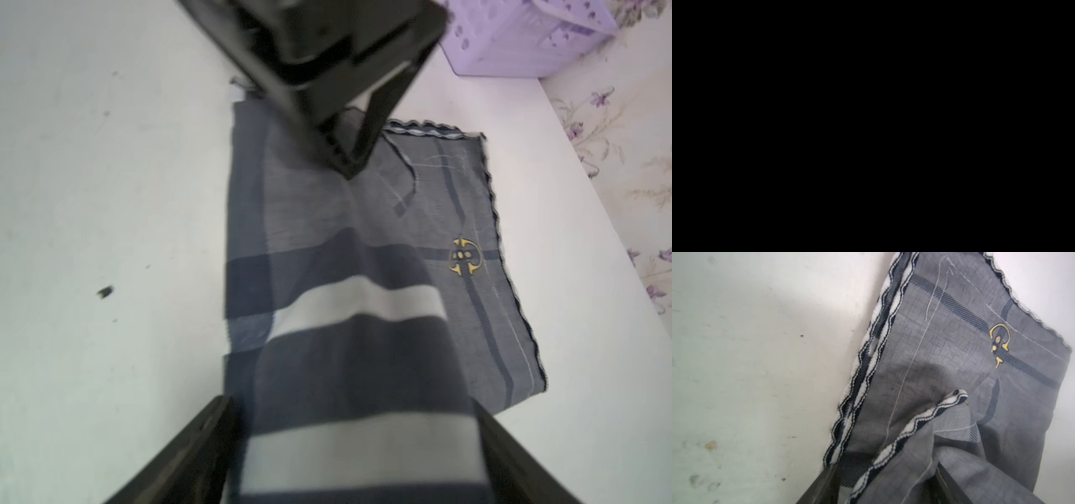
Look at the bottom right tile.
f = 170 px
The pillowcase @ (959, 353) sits 0.116 metres from the camera.
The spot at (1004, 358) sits 0.137 metres from the camera.
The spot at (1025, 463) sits 0.154 metres from the camera.
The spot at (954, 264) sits 0.113 metres from the camera.
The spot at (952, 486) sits 0.071 metres from the camera.
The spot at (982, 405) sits 0.128 metres from the camera.
